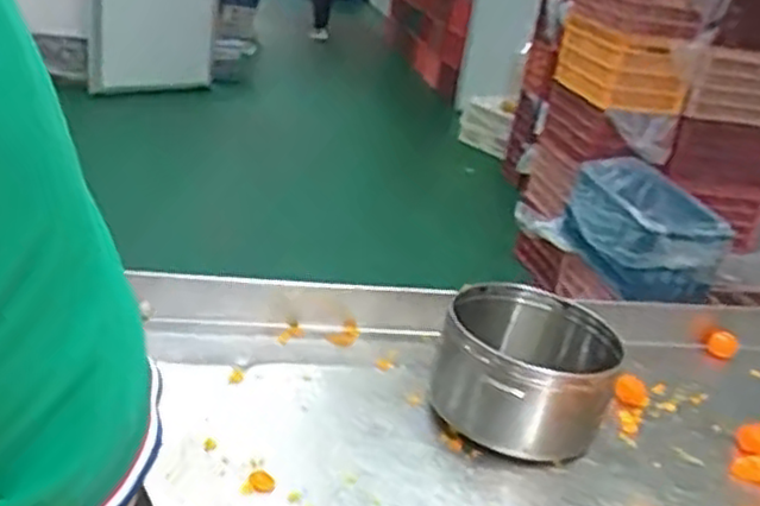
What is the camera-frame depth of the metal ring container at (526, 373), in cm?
73.6
